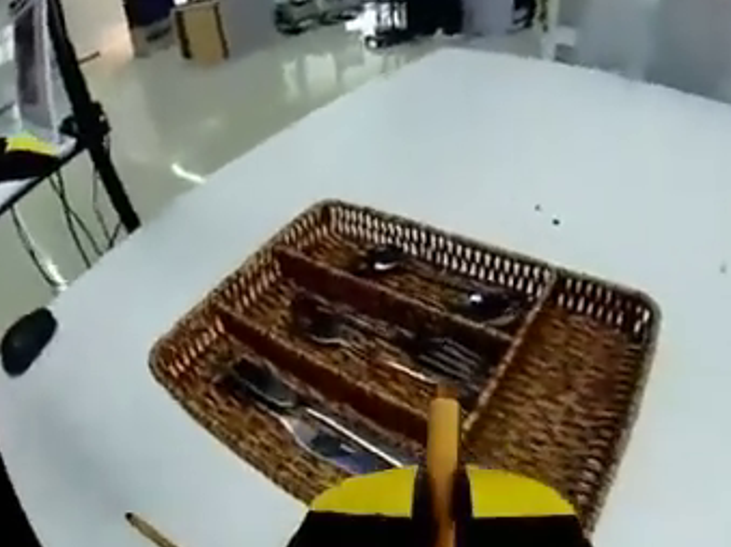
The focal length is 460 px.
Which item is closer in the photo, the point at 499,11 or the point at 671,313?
the point at 671,313

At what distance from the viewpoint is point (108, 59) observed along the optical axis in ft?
17.63

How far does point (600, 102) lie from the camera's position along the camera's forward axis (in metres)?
0.71

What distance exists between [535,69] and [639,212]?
554mm

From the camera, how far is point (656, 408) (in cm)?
29.9

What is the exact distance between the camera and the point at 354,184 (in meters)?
0.59

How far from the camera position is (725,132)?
23.15 inches

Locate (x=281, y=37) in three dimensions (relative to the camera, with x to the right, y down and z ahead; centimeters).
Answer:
(-109.0, -279.1, 486.3)

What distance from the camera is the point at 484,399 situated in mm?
284

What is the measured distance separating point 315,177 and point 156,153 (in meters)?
2.78

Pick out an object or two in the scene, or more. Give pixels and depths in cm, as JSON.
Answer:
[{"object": "chopstick", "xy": [440, 457], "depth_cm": 11.6}, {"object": "wicker tray", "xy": [585, 388], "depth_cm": 31.6}]

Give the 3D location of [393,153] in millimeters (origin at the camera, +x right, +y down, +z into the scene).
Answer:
(38, -173, 641)

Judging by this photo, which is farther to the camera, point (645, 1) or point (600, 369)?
point (645, 1)

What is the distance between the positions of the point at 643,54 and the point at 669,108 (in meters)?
0.30

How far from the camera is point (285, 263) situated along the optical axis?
0.45 m

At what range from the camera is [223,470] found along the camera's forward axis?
32.4 cm

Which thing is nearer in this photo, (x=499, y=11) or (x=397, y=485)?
(x=397, y=485)

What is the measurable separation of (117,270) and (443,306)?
43.4cm
